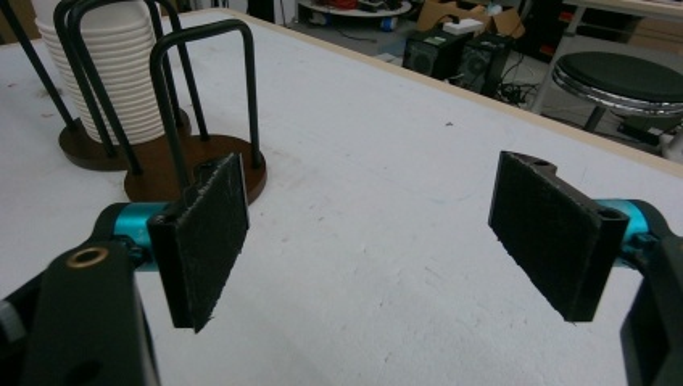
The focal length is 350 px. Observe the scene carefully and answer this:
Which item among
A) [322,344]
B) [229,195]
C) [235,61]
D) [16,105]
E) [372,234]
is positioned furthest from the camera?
[235,61]

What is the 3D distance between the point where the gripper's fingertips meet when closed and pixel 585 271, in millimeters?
59

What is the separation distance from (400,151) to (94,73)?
24.7 cm

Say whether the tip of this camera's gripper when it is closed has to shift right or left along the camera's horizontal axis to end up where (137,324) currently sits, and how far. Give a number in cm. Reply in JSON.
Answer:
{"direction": "left", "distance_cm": 3.9}

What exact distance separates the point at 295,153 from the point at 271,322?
0.17 meters

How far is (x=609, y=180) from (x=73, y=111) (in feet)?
1.75

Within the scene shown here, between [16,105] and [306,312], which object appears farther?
[16,105]

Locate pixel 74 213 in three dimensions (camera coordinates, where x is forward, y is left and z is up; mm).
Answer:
(252, 194, -15)

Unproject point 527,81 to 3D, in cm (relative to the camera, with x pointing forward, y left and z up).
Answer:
(222.5, -118.9, 71.2)

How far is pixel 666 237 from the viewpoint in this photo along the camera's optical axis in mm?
71

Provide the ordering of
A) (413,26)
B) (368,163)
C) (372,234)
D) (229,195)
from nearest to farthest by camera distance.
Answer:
(229,195)
(372,234)
(368,163)
(413,26)

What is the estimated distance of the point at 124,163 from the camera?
28.7 cm

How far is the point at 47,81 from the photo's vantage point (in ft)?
0.92

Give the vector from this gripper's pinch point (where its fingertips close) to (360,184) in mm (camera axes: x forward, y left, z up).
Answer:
(185, -7, 14)

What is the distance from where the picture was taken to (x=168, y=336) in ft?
0.62

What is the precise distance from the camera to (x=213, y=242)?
87mm

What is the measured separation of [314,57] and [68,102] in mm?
308

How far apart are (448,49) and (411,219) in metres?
1.52

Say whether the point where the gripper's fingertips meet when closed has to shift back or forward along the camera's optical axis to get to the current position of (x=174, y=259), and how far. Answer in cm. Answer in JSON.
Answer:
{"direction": "back", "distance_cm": 4.2}

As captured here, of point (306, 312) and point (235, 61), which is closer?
point (306, 312)

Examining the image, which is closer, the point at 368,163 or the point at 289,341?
the point at 289,341

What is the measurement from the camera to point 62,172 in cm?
28.6

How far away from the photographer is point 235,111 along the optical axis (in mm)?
379

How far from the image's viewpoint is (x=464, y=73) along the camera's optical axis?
1.68 m

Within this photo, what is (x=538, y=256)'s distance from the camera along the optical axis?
0.09 meters

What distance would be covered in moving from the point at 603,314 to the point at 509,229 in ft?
0.57

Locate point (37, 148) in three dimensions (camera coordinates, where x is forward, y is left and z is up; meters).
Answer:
(0.309, 0.270, 0.039)
